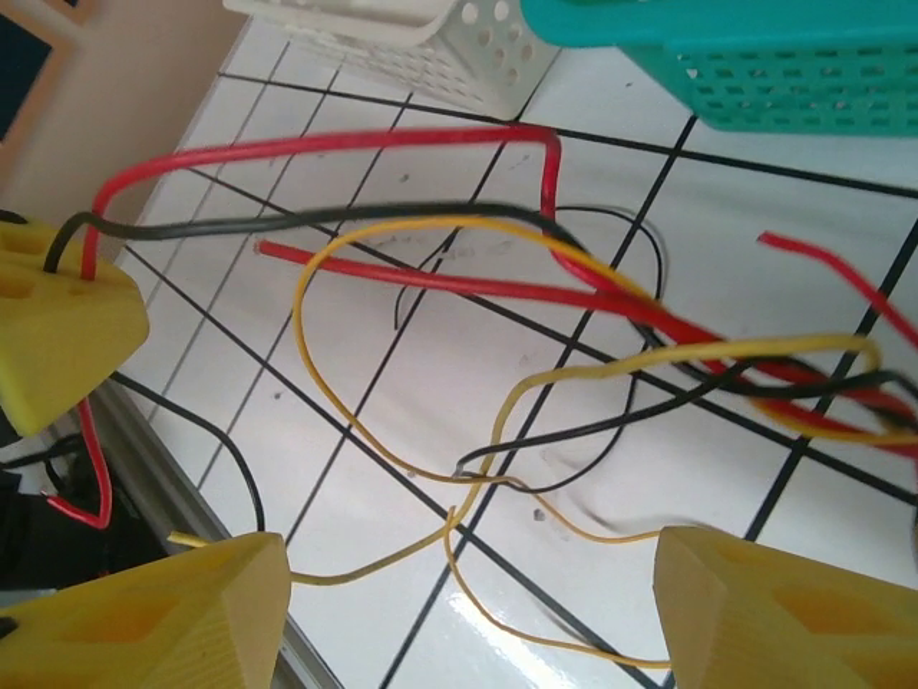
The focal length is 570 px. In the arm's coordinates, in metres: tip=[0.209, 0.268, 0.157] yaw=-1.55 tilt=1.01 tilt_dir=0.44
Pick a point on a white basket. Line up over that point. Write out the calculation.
White basket: pixel (469, 53)
Going straight down, the gripper lands at: (693, 580)
Gap right in the picture ≈ -0.045 m
Gap up in the picture ≈ 0.236 m
Picture right, in the arm's axes = (cos(yaw), sin(yaw)) = (cos(-1.55), sin(-1.55)) = (0.021, -1.000)
Picture up, in the arm's axes = (-sin(yaw), cos(yaw)) = (1.000, 0.021)
Move = gap right × picture right + gap up × picture up = -0.045 × (0.021, -1.000) + 0.236 × (1.000, 0.021) = (0.235, 0.050) m
Target = tip + move = (0.209, 0.268) + (0.235, 0.050) = (0.444, 0.318) m
Length of the move = √(0.235² + 0.050²) = 0.240 m
Lined up to begin with (within 0.02 m)? 0.240 ≥ 0.02, so no
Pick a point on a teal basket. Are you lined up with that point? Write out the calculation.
Teal basket: pixel (779, 65)
Going straight down, the gripper lands at: (693, 580)
Gap right in the picture ≈ 0.069 m
Gap up in the picture ≈ 0.145 m
Picture right, in the arm's axes = (cos(yaw), sin(yaw)) = (cos(-1.55), sin(-1.55)) = (0.021, -1.000)
Picture up, in the arm's axes = (-sin(yaw), cos(yaw)) = (1.000, 0.021)
Move = gap right × picture right + gap up × picture up = 0.069 × (0.021, -1.000) + 0.145 × (1.000, 0.021) = (0.146, -0.066) m
Target = tip + move = (0.209, 0.268) + (0.146, -0.066) = (0.355, 0.202) m
Length of the move = √(0.146² + (-0.066)²) = 0.160 m
Lined up (within 0.02 m)? 0.160 ≥ 0.02, so no
